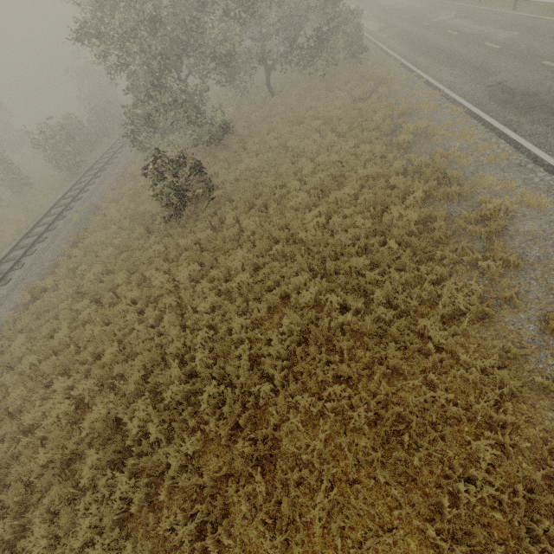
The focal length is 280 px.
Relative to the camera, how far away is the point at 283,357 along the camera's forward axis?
6.70 m

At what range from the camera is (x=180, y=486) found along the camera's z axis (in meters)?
5.55

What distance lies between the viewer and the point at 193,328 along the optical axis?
334 inches

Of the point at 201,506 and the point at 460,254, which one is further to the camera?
the point at 460,254

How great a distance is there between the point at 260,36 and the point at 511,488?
22.9 m

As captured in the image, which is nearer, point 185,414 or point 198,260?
point 185,414

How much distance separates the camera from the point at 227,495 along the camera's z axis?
526cm

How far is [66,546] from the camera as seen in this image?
18.3 ft

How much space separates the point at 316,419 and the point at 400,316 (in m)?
3.11

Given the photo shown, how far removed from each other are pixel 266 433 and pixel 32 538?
4982 millimetres

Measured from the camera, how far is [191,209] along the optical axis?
41.6 ft

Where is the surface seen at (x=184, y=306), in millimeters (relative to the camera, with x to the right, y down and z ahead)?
(-2855, 925, 8578)

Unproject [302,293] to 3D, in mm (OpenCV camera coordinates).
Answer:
(711, 470, 7711)

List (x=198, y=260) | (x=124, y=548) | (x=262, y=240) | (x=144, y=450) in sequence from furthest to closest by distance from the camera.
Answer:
(x=198, y=260) → (x=262, y=240) → (x=144, y=450) → (x=124, y=548)

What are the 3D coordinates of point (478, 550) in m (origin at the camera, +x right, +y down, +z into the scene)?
(2.90, 3.94, 3.99)

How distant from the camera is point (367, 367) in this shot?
6160 millimetres

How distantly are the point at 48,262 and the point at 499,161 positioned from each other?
1923 centimetres

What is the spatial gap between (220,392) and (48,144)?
26.9 m

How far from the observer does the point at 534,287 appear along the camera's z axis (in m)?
6.02

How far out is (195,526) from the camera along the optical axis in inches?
203

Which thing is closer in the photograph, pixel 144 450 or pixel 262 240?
pixel 144 450

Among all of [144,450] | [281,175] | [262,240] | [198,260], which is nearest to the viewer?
[144,450]

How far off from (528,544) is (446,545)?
1096 millimetres
